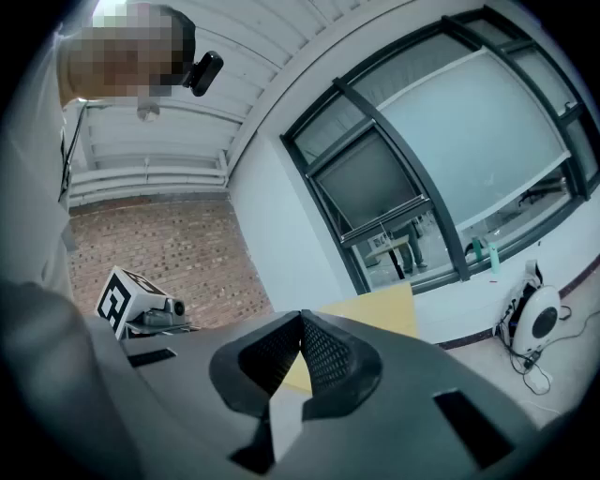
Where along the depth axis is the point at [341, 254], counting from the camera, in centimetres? 132.2 centimetres
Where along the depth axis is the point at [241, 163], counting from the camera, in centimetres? 174.6 centimetres
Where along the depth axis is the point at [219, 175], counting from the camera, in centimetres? 172.8 centimetres
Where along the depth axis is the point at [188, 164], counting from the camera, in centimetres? 149.4 centimetres
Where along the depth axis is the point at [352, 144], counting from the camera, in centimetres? 116.5 centimetres
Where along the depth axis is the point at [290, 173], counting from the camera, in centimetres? 131.6 centimetres
